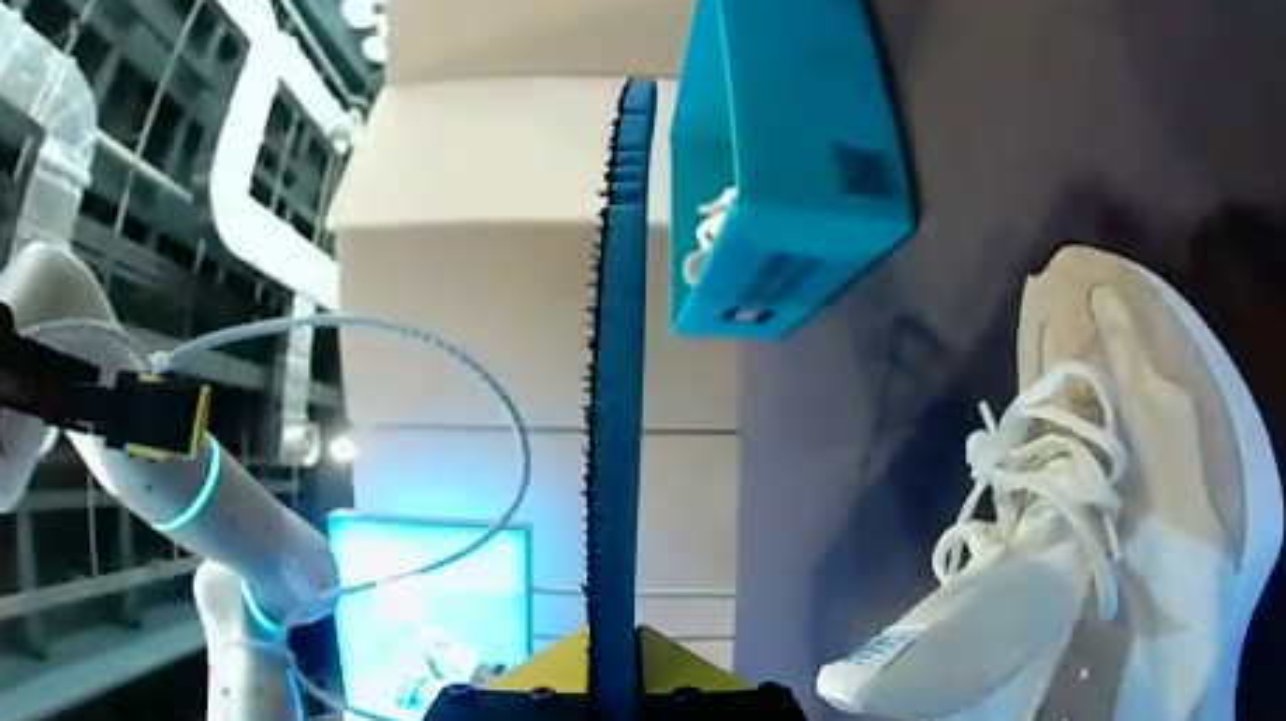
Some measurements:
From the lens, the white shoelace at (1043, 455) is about 159 millimetres away.
